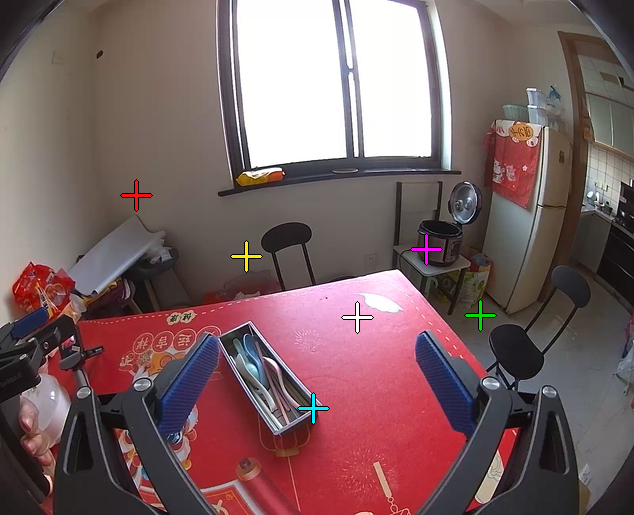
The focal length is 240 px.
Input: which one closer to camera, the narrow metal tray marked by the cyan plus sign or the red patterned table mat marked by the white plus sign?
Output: The narrow metal tray
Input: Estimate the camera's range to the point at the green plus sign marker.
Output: 59.0 in
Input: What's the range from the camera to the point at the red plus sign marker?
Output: 43.1 in
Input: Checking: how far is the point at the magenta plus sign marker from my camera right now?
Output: 52.1 in
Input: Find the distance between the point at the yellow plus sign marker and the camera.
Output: 55.8 in
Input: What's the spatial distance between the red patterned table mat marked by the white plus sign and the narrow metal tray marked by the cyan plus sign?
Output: 11.5 in
